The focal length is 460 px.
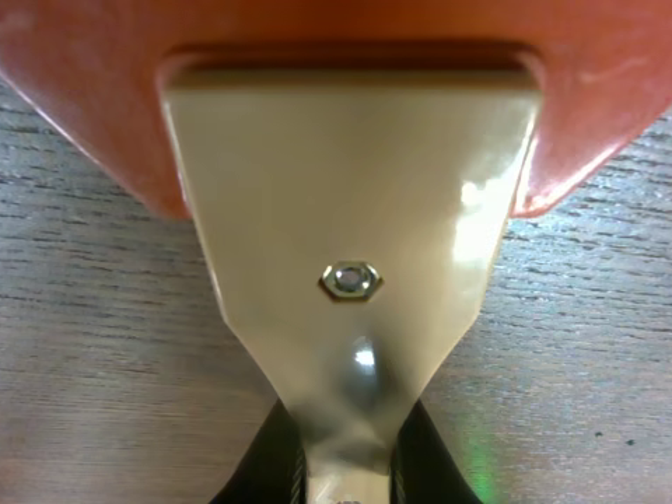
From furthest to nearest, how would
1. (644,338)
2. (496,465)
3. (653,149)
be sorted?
(496,465)
(644,338)
(653,149)

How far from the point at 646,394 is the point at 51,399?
0.140 metres

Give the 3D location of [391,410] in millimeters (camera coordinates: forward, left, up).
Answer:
(73, -9, -26)

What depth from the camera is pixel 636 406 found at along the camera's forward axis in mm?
108

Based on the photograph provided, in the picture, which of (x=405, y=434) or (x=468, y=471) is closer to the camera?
(x=405, y=434)

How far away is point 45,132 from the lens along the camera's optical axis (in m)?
0.061

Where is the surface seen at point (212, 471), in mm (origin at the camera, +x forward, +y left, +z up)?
(132, 36, -64)

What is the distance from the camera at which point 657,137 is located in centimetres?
6.1

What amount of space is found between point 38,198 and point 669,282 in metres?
0.106

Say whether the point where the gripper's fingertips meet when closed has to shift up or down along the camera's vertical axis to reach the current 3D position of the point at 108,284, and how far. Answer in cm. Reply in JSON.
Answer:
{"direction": "up", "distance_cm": 2.9}

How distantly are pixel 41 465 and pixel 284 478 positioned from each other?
109 millimetres

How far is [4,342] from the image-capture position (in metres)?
0.092

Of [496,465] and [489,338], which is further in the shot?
[496,465]

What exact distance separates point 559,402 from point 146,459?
0.111m

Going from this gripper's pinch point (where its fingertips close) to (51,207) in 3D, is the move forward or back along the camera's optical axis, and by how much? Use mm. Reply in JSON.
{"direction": "back", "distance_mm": 25}

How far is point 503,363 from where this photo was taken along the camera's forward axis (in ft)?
0.315

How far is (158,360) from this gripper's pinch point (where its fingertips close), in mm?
41

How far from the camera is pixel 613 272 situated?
78 mm

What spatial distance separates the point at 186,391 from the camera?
0.104 metres

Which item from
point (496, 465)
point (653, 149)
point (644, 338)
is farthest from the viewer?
point (496, 465)

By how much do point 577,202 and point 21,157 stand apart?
0.081 metres

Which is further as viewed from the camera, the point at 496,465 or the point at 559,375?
the point at 496,465

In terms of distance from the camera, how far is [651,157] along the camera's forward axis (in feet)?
0.206

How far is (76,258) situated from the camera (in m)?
0.077

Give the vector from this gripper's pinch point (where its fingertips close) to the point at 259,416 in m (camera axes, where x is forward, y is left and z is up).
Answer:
(0.016, 0.021, -0.006)

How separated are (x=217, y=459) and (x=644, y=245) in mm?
116

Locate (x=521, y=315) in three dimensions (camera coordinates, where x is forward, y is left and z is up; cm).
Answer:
(8.6, -3.6, -1.2)
